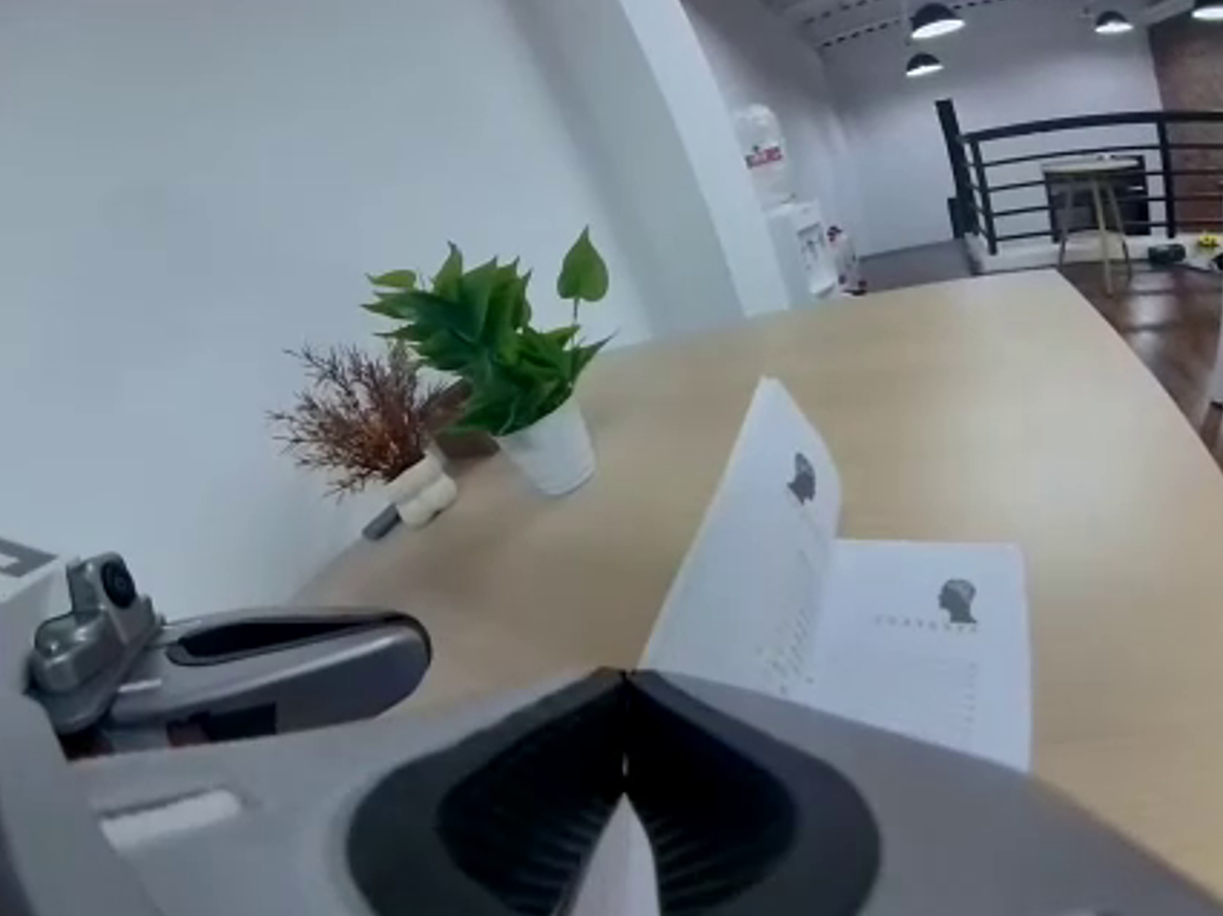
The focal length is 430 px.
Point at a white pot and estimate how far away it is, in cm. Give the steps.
Pixel: (552, 452)
Edges: (523, 470), (586, 436)
Size in the image = √((586 - 523)² + (470 - 436)²) = 72 px
True size ≈ 7.9 cm
Depth = focal length × true size / size in the image = 430 × 7.9 / 72 = 47.2 cm
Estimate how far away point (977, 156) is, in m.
2.03
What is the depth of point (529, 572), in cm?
38.5
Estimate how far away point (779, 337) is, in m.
0.64
